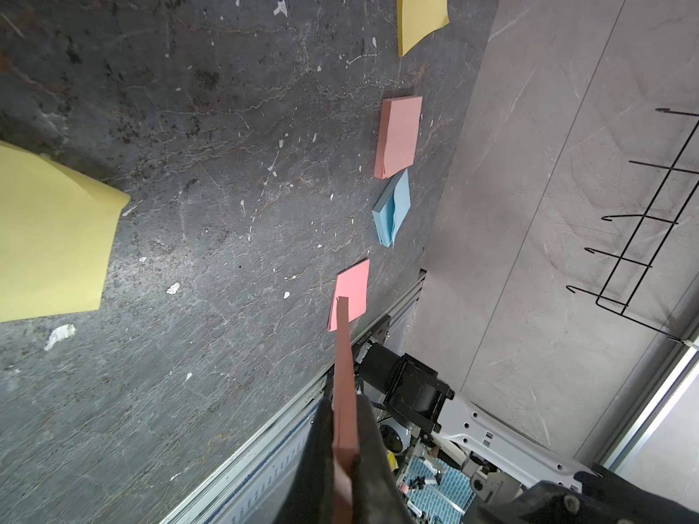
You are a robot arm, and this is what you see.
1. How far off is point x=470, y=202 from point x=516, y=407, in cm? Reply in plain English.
That's roughly 46.6 cm.
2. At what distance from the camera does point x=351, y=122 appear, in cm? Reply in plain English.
The depth is 25.9 cm.
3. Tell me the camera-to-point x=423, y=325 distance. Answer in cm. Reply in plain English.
Roughly 80.1 cm.
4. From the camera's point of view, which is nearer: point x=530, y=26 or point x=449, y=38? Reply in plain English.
point x=449, y=38
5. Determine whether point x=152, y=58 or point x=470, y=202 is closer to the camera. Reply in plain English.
It looks like point x=152, y=58 is nearer.
